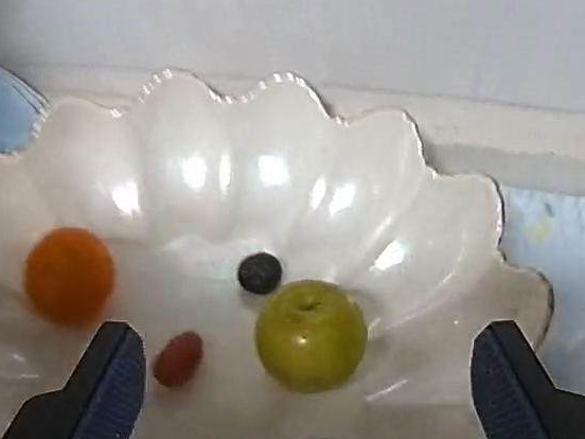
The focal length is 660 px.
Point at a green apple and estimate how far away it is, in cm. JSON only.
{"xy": [313, 332], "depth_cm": 25.5}
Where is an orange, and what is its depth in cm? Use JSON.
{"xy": [72, 269], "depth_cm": 28.4}
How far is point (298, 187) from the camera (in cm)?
34.1
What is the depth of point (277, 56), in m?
0.356
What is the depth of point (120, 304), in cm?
30.9
